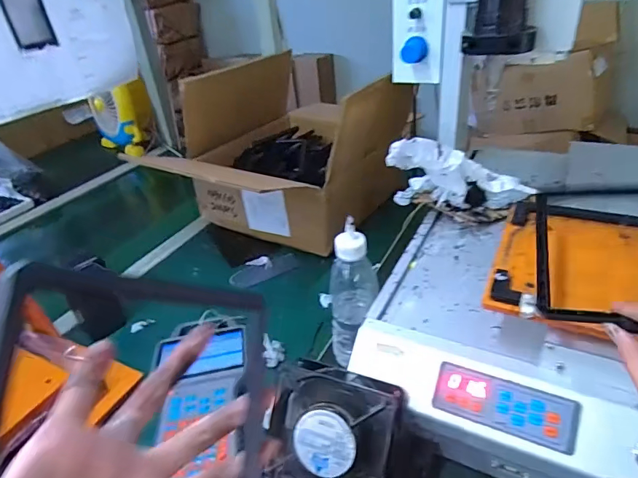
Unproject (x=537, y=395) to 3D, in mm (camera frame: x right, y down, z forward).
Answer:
(190, 136, 375)

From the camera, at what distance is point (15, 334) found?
0.582m

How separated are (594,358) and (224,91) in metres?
0.782

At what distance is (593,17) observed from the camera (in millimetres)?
1419

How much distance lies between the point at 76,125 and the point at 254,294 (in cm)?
116.5

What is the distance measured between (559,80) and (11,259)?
179.2 cm

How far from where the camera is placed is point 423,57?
2.174 feet

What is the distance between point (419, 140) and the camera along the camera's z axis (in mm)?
536

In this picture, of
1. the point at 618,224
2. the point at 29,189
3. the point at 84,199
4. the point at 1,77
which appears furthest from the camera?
the point at 84,199

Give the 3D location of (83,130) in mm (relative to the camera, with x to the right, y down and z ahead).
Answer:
(-844, -388, 1547)

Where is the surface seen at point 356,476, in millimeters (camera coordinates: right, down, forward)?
(38, 239, 436)

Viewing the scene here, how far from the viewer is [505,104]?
164.3cm

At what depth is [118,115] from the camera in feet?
4.144

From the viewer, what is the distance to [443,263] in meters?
0.532

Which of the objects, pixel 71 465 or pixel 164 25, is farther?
pixel 164 25

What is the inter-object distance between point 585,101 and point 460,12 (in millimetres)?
1216

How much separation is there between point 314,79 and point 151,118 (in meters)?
1.194

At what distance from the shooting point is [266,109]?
1003mm

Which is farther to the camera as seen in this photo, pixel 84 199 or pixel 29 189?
pixel 84 199

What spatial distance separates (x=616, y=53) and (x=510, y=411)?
1849 mm

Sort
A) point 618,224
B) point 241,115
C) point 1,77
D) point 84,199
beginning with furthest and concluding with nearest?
point 84,199 > point 241,115 > point 1,77 > point 618,224

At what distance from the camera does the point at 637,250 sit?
17.30 inches

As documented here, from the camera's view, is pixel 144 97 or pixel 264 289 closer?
pixel 264 289
